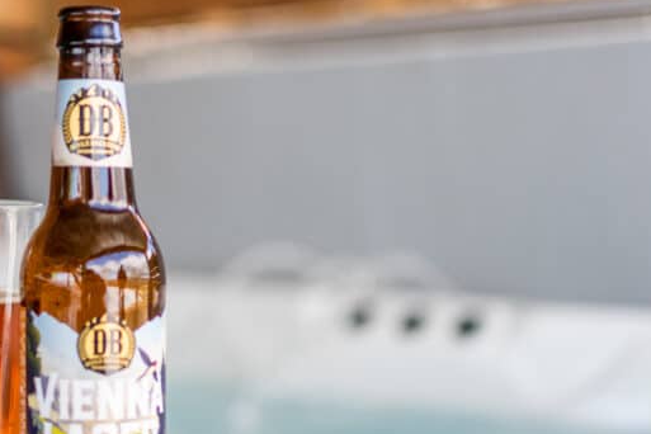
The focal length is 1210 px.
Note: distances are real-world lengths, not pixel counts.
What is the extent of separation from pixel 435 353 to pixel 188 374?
507 mm

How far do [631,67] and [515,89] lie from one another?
0.22m

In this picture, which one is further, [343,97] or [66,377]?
[343,97]

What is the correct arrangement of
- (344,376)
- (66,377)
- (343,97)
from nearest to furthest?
(66,377) → (344,376) → (343,97)

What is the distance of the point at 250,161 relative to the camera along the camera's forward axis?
2641 millimetres

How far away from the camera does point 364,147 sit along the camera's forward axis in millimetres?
2406

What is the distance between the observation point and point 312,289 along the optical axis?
2.16 meters

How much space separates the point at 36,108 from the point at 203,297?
1.06m

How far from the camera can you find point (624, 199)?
2.07 metres

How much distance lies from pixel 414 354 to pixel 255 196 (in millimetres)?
813

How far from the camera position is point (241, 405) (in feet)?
6.68

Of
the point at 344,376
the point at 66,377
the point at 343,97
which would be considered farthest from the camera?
the point at 343,97

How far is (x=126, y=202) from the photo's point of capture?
646 mm

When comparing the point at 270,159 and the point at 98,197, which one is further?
the point at 270,159

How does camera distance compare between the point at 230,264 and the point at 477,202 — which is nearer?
the point at 477,202

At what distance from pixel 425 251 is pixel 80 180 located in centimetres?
176

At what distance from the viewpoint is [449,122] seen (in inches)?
88.5

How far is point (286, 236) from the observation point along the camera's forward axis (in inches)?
103

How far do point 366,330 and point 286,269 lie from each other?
0.61 metres

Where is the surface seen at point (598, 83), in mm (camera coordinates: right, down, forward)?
(451, -221, 2033)

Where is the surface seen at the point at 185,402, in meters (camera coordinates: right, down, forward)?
(-0.24, 0.32, 2.07)

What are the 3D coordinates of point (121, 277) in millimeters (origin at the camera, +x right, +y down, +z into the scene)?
(-105, 31, 622)

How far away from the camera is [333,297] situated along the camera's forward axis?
2.12 metres
